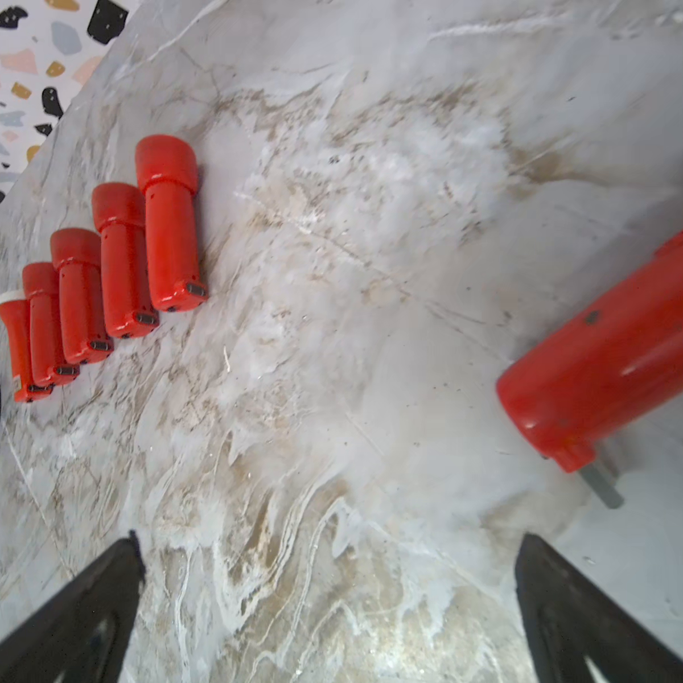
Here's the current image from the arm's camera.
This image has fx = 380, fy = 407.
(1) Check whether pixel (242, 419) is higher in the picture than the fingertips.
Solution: yes
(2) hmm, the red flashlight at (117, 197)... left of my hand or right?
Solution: left
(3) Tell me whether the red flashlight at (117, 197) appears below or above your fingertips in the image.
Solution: above
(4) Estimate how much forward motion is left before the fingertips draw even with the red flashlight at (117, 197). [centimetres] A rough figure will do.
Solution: around 27cm
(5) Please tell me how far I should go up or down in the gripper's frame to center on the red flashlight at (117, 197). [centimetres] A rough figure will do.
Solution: 4cm up
